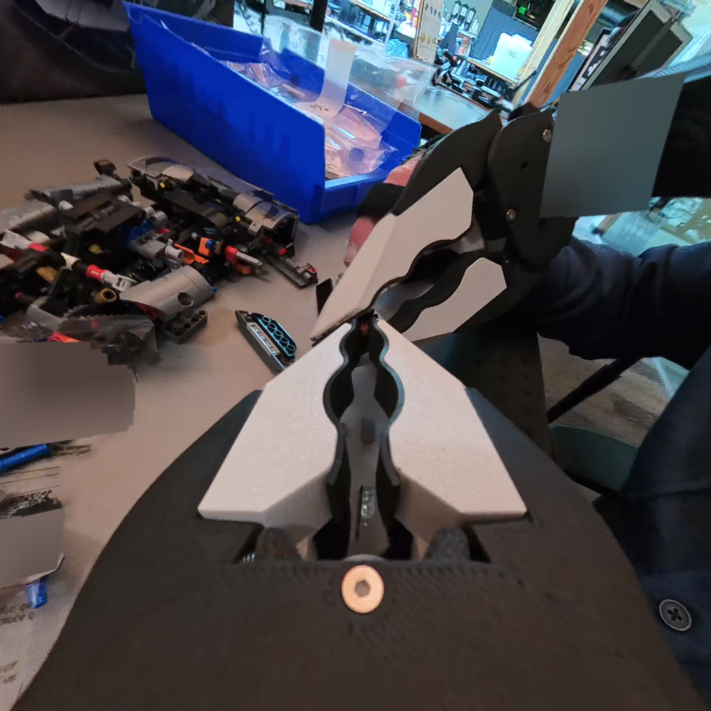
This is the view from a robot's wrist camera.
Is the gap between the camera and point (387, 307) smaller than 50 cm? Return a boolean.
True
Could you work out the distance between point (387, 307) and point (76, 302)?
18 cm
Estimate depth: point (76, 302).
20 cm
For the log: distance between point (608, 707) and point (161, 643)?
6 cm
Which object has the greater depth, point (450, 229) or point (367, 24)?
Point (367, 24)
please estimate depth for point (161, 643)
4 cm
